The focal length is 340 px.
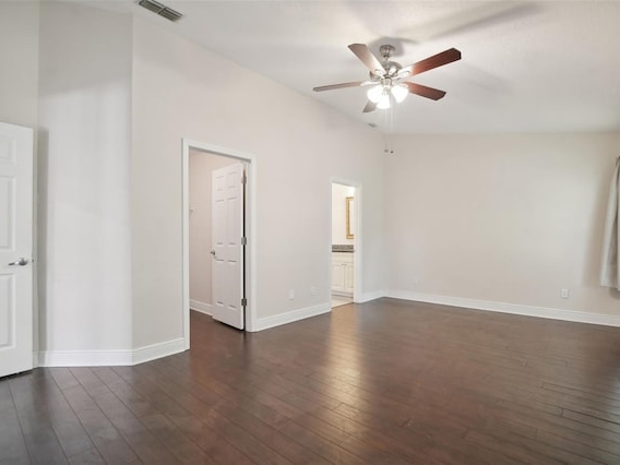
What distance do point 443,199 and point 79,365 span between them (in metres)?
5.47

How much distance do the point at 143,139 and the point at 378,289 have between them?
4615 mm

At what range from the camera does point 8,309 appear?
2858 millimetres

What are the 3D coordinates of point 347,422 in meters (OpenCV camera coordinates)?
(0.24, 1.20, 2.14)

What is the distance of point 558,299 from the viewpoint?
191 inches

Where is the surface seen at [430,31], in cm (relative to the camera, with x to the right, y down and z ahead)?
(101, -169, 281)

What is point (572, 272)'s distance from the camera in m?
4.75

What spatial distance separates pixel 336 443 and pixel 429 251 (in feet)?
15.0

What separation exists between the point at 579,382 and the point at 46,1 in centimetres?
560

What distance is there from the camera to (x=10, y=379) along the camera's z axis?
2810 millimetres

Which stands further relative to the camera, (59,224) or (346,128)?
(346,128)

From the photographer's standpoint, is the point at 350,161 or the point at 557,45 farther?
the point at 350,161

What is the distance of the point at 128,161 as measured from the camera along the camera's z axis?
3.15 metres

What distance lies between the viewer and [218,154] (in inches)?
152

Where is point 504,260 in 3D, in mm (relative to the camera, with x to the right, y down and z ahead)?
(3074, 438, 5258)

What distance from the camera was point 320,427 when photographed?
6.87ft

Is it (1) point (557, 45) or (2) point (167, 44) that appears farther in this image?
(2) point (167, 44)

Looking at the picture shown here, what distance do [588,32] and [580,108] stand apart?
5.57 feet

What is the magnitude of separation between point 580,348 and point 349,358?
2.52 meters

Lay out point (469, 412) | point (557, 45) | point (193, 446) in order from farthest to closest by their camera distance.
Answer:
point (557, 45) > point (469, 412) > point (193, 446)

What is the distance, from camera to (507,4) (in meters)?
2.39

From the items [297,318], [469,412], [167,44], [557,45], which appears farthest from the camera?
[297,318]

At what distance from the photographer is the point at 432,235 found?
5.94m
